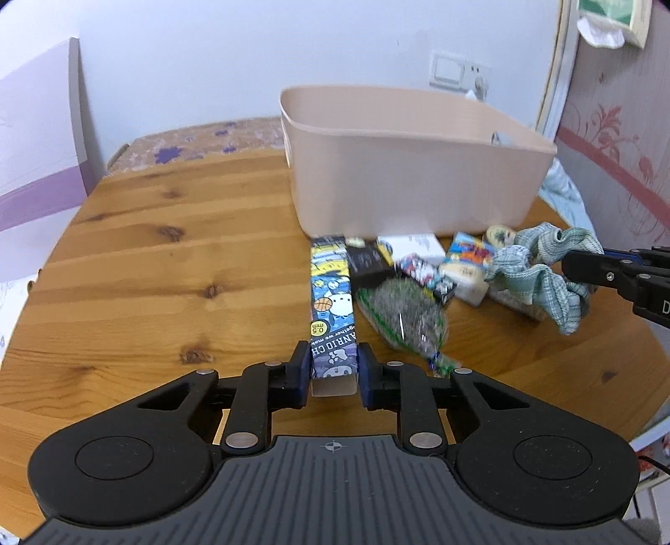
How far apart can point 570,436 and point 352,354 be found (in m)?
0.101

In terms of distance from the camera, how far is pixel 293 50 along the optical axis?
1.692 feet

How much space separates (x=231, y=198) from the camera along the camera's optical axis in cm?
36.1

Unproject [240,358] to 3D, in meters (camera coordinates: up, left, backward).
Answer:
(-0.060, 0.067, -0.212)

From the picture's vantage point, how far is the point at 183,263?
0.914 feet

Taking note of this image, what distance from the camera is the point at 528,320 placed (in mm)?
245

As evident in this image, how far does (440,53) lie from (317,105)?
0.440m

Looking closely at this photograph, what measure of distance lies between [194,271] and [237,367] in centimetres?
11.2

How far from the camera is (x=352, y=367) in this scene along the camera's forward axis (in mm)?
133

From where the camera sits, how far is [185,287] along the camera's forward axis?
0.257 metres

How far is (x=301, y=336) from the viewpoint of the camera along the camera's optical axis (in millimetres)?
229

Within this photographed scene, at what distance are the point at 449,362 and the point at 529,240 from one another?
0.105m

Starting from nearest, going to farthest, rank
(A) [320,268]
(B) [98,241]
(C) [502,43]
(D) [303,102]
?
(A) [320,268] < (B) [98,241] < (D) [303,102] < (C) [502,43]

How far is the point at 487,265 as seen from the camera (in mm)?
261

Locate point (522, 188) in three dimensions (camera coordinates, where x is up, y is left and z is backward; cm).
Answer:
(9.1, -20.0, -27.8)

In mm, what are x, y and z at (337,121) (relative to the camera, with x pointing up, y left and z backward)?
(204, -5, -384)

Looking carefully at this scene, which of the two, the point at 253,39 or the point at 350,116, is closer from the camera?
the point at 350,116

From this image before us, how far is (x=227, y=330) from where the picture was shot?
22.9 cm

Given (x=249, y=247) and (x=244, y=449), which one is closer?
(x=244, y=449)

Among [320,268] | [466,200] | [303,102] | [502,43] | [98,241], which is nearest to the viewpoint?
[320,268]

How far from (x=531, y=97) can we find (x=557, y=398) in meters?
0.853

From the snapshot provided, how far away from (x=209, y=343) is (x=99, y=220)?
27.7 centimetres

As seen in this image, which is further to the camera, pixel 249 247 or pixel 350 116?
pixel 350 116
